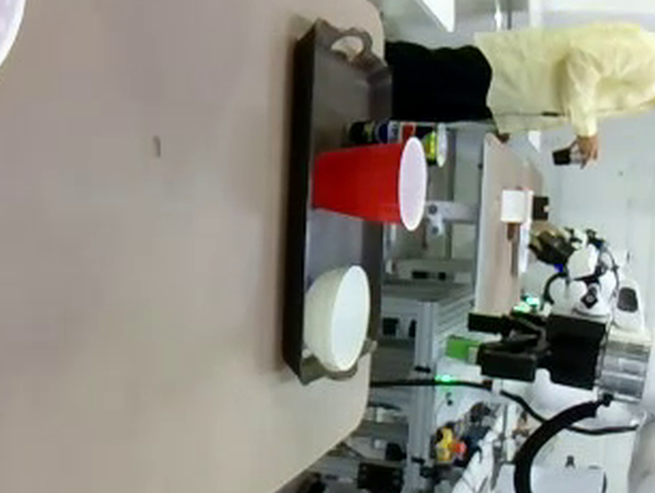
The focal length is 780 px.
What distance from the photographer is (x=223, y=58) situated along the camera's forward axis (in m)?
0.652

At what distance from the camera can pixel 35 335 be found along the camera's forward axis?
1.477 feet

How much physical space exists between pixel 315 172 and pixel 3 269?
0.461 m

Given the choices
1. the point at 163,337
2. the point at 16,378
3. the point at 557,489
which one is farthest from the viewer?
the point at 557,489

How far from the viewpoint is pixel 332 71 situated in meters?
0.885

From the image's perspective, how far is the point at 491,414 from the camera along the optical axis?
3.017m

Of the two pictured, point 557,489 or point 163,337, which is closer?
point 163,337

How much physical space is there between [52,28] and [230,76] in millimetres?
235

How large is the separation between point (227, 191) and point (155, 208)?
0.117m

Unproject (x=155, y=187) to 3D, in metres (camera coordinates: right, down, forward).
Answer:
(-0.128, -0.045, 0.569)

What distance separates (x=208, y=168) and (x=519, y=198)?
2.221 m

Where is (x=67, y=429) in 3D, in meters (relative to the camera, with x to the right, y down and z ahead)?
(-0.171, 0.121, 0.483)

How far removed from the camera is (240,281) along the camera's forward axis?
0.713 metres

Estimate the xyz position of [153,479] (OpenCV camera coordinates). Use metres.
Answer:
(-0.136, 0.183, 0.584)

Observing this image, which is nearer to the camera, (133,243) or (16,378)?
(16,378)

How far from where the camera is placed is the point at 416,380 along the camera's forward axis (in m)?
2.632

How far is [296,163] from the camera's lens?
80.0cm

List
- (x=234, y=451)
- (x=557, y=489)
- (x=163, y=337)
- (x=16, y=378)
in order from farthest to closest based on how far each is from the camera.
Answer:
1. (x=557, y=489)
2. (x=234, y=451)
3. (x=163, y=337)
4. (x=16, y=378)

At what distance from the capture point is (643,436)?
2.544 feet

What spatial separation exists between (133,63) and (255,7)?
0.686 feet

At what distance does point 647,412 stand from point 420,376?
1.883 m

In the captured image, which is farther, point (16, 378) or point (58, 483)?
point (58, 483)

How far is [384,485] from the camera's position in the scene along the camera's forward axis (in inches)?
103.33
